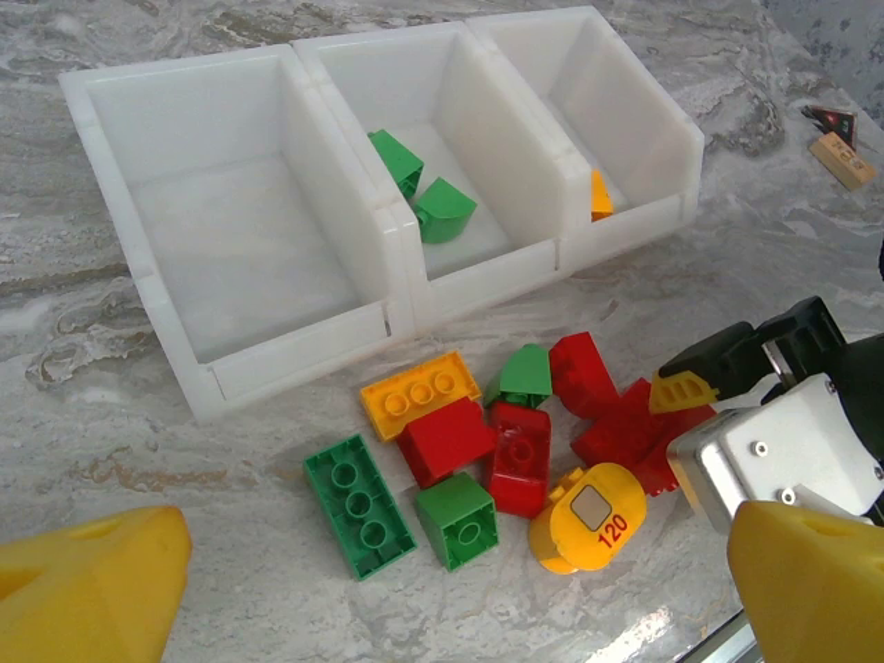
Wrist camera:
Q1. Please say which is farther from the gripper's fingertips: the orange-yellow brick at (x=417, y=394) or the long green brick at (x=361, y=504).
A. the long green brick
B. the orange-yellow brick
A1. B.

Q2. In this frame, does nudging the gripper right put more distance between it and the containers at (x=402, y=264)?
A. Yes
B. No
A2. A.

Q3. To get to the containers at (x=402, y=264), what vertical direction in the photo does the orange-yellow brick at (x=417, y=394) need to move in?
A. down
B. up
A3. B.

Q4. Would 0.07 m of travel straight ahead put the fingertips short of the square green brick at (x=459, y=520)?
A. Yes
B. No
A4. A.

